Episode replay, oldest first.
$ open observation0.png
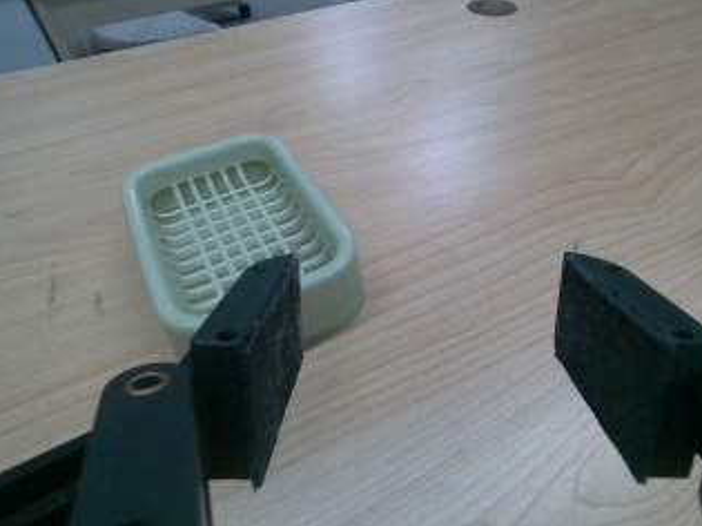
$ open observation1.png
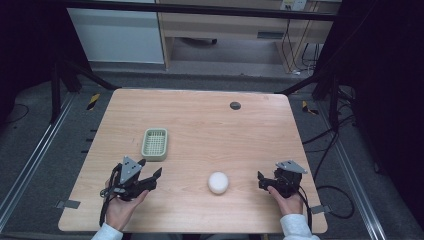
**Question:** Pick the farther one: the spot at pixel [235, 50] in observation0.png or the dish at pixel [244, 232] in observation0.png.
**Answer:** spot at pixel [235, 50] in observation0.png

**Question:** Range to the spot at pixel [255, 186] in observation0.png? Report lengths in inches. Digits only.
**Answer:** 10.4

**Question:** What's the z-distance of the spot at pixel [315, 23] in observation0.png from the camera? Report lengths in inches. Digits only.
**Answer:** 18.1

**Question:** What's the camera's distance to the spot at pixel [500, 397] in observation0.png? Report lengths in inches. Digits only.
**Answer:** 7.3

